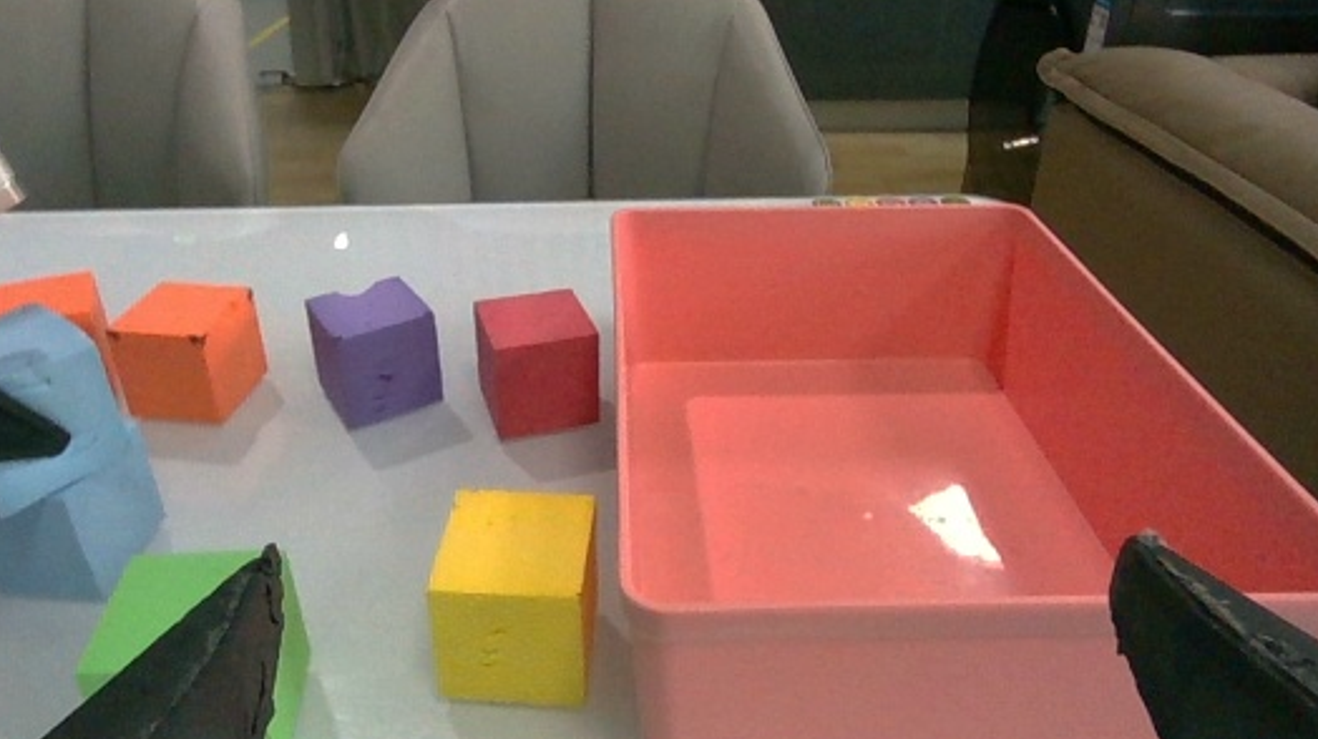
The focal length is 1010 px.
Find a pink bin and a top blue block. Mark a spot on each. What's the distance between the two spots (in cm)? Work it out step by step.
Pink bin: at (901, 659), depth ≈ 32.2 cm
Top blue block: at (36, 370), depth ≈ 41.4 cm
Difference in the image plane ≈ 34.1 cm
Depth difference = 41.4 - 32.2 = 9.2 cm
Distance = sqrt(difference in the image plane^2 + depth difference^2) = sqrt(34.1^2 + 9.2^2) = 35.3 cm
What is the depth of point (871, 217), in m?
0.584
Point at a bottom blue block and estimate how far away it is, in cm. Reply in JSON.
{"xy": [66, 531], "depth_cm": 43.9}
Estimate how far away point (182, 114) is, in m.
1.015
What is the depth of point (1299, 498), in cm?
35.3
